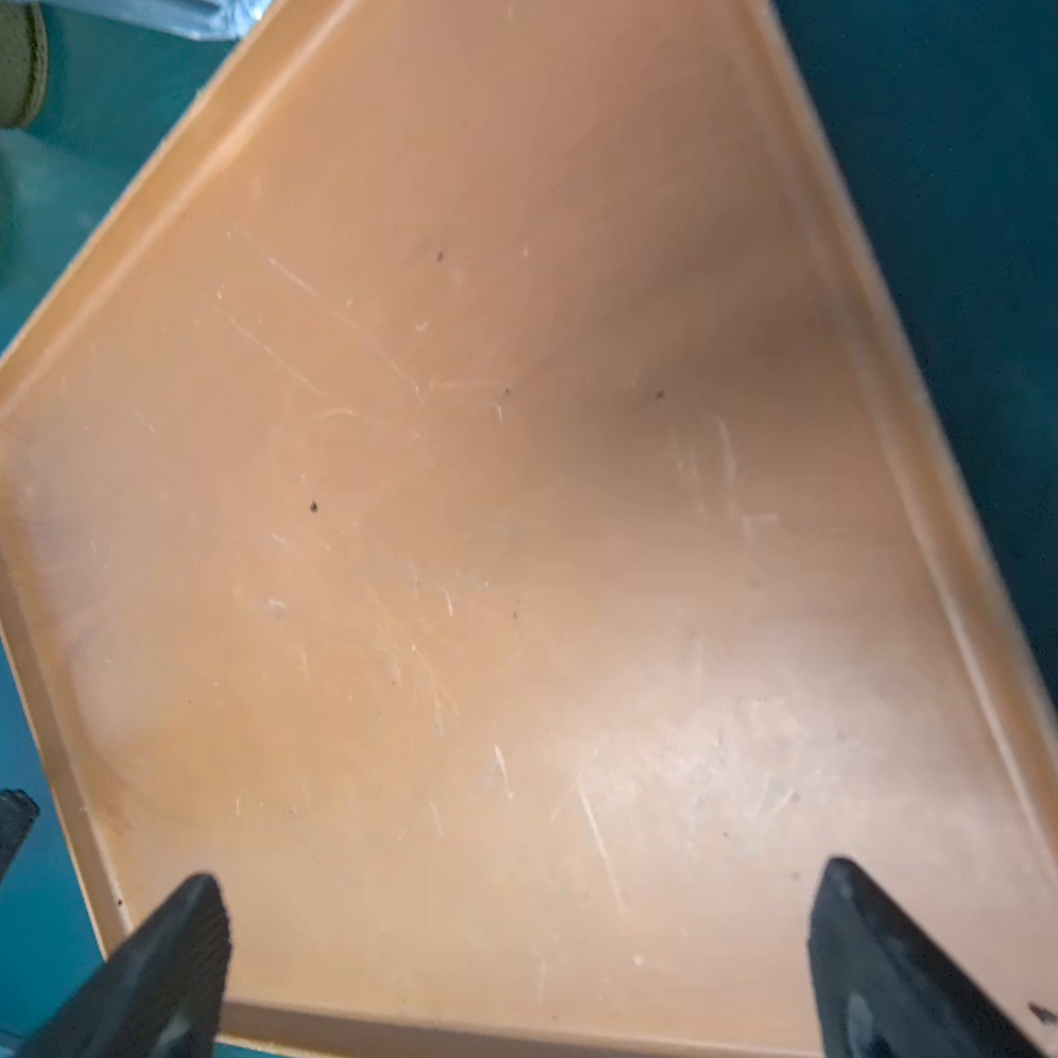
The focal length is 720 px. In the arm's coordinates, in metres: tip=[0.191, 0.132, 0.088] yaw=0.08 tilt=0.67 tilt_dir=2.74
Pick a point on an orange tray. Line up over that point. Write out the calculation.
Orange tray: pixel (506, 614)
Spot straight below the gripper: (697, 691)
Error right in the picture ≈ -0.050 m
Error up in the picture ≈ 0.008 m
Picture right, in the arm's axes = (cos(yaw), sin(yaw)) = (cos(0.08), sin(0.08)) = (0.997, 0.080)
Picture up, in the arm's axes = (-sin(yaw), cos(yaw)) = (-0.080, 0.997)
Move = error right × picture right + error up × picture up = -0.050 × (0.997, 0.080) + 0.008 × (-0.080, 0.997) = (-0.050, 0.004) m
Goal = tip + move = (0.191, 0.132) + (-0.050, 0.004) = (0.141, 0.136) m
Distance to move = √((-0.050)² + 0.004²) = 0.050 m
Lined up already (within 0.02 m)? 0.050 ≥ 0.02, so no
